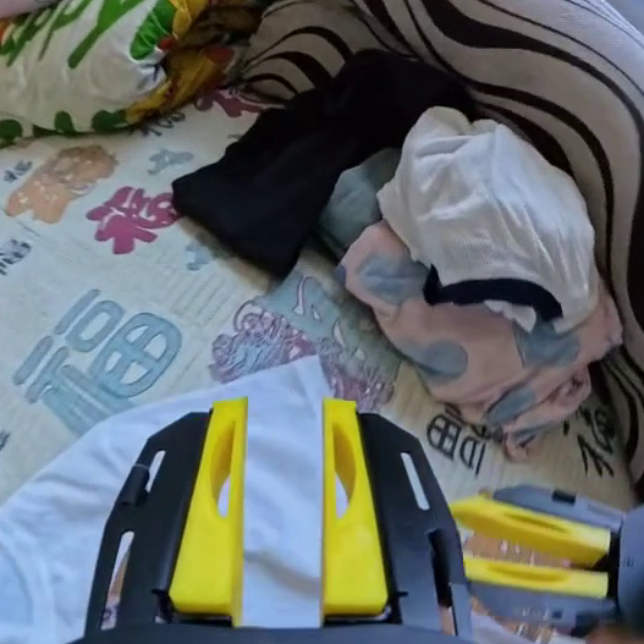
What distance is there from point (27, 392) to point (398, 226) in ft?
1.300

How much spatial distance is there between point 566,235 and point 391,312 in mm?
174

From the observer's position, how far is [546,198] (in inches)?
9.88

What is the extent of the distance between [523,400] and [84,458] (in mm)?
412

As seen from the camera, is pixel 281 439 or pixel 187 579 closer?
pixel 187 579

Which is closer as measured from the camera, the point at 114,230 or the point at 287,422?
the point at 287,422

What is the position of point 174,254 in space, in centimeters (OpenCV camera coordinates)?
(-16.4, -8.1, 36.7)

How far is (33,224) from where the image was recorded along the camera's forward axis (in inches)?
14.63

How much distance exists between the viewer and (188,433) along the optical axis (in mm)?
92

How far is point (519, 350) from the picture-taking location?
0.949 ft

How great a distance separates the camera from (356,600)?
0.169ft

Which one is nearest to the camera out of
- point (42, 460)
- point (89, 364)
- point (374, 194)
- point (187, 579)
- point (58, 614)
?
point (187, 579)

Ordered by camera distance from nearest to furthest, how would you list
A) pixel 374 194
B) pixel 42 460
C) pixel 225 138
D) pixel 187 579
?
1. pixel 187 579
2. pixel 42 460
3. pixel 374 194
4. pixel 225 138

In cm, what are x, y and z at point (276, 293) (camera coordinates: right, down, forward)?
(-4.7, -3.0, 35.8)

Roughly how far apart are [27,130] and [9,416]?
0.628 m

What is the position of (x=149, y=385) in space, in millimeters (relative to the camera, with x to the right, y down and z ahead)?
(-156, 53, 281)

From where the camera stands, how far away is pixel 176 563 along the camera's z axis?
0.055m

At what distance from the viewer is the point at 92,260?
0.348 meters

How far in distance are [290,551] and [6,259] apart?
0.491 m

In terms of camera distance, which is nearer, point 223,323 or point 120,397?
point 120,397

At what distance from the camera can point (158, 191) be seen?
1.407 feet

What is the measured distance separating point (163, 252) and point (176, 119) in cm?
36.2

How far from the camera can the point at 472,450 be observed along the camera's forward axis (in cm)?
30.9
